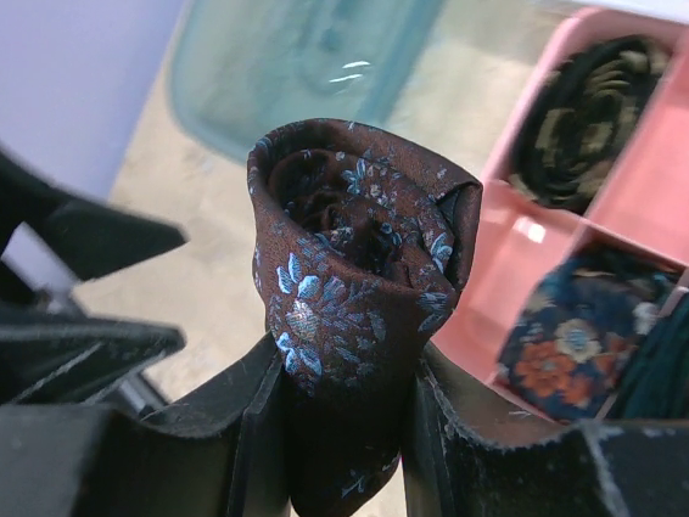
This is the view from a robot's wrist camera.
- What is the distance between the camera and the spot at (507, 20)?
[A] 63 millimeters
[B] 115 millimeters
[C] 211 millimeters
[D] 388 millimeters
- [D]
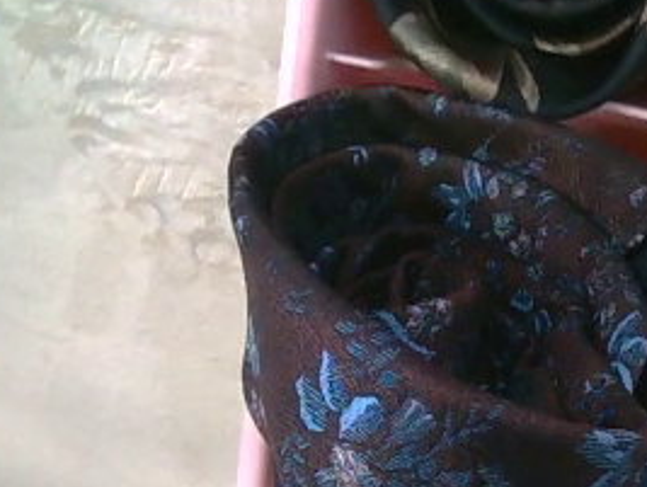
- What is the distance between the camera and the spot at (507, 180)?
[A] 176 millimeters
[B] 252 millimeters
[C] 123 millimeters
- [C]
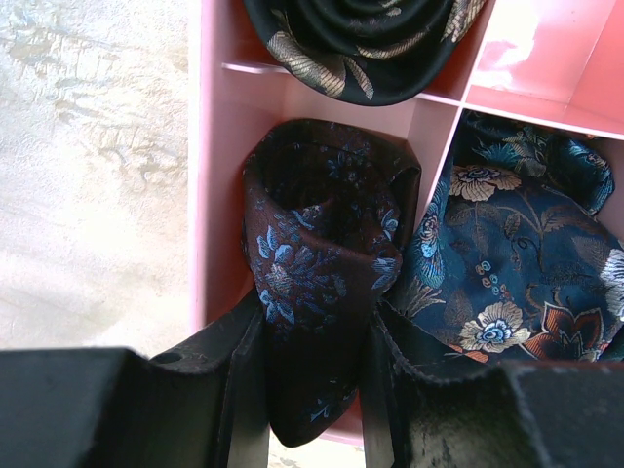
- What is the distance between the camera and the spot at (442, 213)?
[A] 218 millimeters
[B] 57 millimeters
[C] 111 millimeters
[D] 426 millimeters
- [C]
